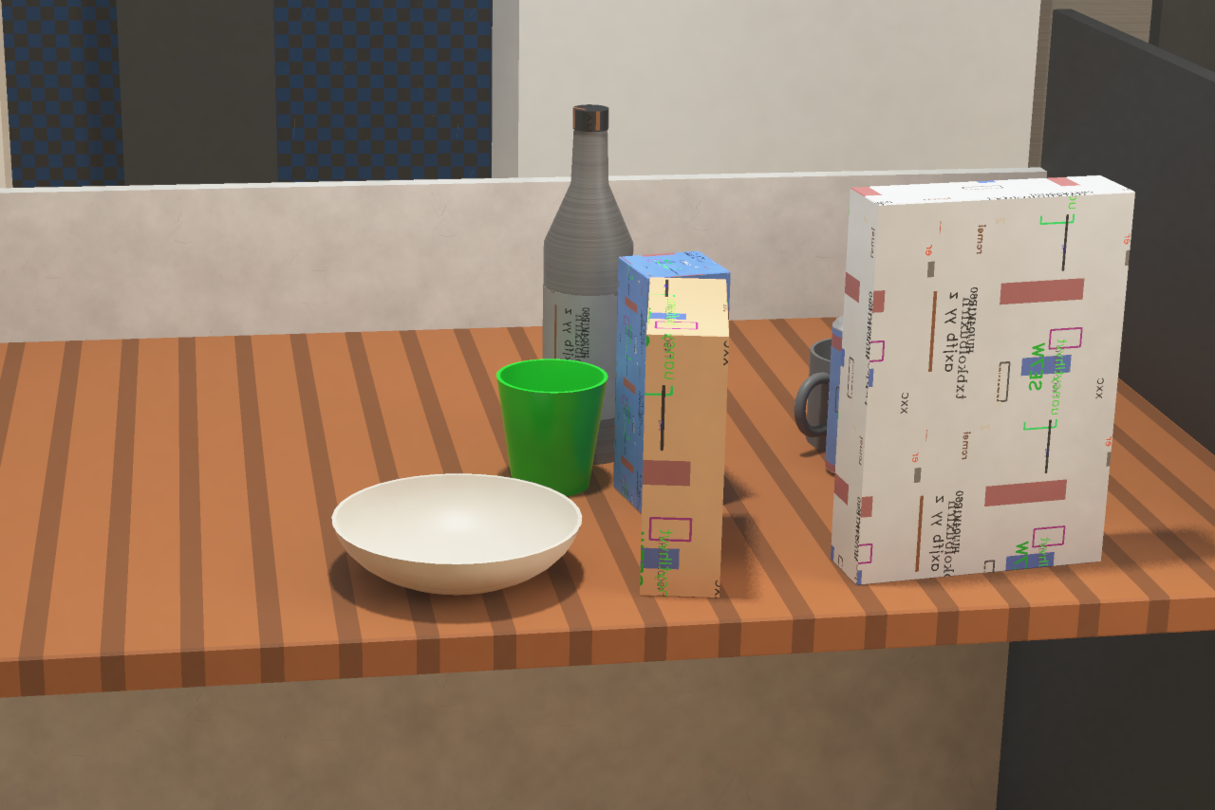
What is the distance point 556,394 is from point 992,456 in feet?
1.167

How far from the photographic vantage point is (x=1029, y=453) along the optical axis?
177.1cm

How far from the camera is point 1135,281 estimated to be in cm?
222.0

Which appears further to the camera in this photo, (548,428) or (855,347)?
(548,428)

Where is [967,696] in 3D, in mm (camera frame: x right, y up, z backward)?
(402, -326, -2622)

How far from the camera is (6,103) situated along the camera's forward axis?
3620mm

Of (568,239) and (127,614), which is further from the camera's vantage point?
(568,239)

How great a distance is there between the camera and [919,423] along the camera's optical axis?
173.7cm

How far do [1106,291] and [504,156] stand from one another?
2383 mm

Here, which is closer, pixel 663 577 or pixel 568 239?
pixel 663 577

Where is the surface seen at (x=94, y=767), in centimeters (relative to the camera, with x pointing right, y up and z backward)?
(-53.9, -38.1, -246.7)

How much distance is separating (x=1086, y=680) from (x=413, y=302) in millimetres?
782

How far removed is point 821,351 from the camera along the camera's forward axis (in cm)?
208.5

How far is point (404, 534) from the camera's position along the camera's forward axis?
181.5 cm

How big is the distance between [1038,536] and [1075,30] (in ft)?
2.425

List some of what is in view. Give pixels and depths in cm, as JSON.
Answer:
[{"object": "box", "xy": [979, 376], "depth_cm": 173.9}, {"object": "bowl", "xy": [457, 531], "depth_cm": 182.8}]

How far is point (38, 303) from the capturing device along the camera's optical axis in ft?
7.550

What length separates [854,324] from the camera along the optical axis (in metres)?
1.732
